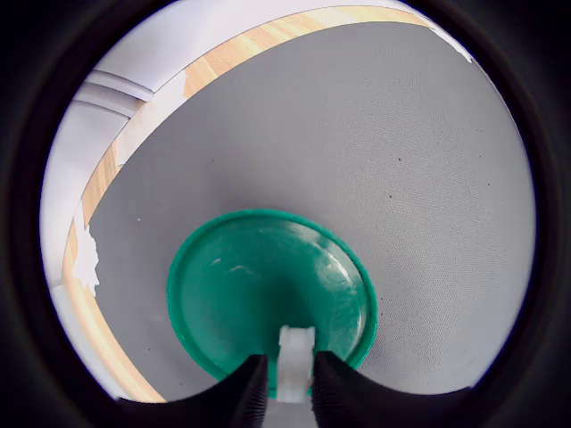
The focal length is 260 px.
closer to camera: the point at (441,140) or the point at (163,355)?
Should be the point at (441,140).
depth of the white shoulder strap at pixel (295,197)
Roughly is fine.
I'd need a view that shows the white shoulder strap, and this one doesn't.
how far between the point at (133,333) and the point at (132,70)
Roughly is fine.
About 16 centimeters apart.
